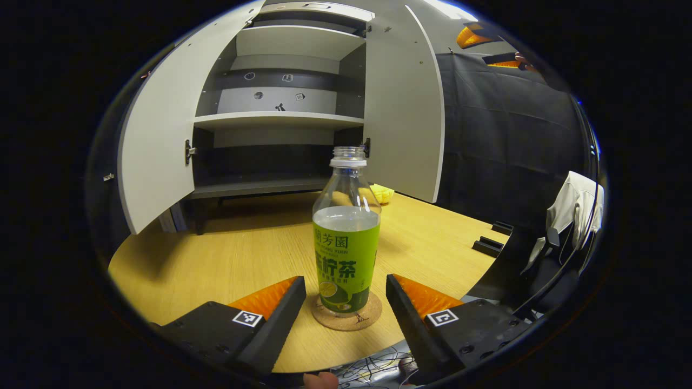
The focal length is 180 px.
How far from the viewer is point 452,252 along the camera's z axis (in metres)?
0.34

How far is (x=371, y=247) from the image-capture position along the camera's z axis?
0.15m

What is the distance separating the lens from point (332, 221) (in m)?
0.14

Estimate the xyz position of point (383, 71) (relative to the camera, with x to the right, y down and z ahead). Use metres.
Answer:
(0.106, -0.400, 0.348)

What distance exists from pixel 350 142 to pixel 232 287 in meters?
0.56

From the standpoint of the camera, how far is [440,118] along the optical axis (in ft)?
0.83

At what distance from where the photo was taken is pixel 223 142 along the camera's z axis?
0.50 m

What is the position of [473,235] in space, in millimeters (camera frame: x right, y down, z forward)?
(397, 133, 418)

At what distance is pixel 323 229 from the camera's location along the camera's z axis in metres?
0.14

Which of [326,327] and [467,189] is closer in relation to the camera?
[326,327]

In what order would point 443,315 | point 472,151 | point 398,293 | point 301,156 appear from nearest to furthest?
point 443,315 < point 398,293 < point 301,156 < point 472,151

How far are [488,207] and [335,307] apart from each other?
4.058 feet

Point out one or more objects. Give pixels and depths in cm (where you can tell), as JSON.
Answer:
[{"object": "grey cabinet", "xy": [281, 121], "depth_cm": 42.2}, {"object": "clear bottle", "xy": [347, 237]}, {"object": "wooden table", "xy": [216, 259], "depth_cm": 26.4}, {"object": "round cork coaster", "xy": [347, 320], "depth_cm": 17.3}]

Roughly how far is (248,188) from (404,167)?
0.37 m

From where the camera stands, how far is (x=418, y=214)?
22.58 inches

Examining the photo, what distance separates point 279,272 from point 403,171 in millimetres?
342

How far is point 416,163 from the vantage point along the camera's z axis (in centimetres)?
32.9

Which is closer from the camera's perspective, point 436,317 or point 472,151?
point 436,317
